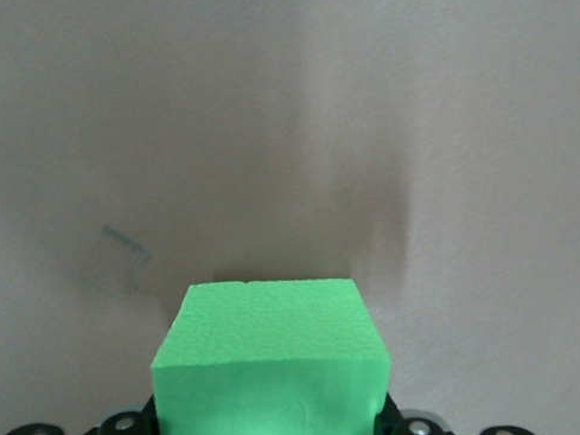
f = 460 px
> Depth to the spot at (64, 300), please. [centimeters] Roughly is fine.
Roughly 17 cm
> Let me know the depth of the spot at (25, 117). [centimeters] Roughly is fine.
Roughly 16 cm
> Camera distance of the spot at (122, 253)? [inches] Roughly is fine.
Roughly 7 in
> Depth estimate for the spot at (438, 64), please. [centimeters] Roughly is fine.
Roughly 16 cm
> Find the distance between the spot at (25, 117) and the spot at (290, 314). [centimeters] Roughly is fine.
Roughly 11 cm
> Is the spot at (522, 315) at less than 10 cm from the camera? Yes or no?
No
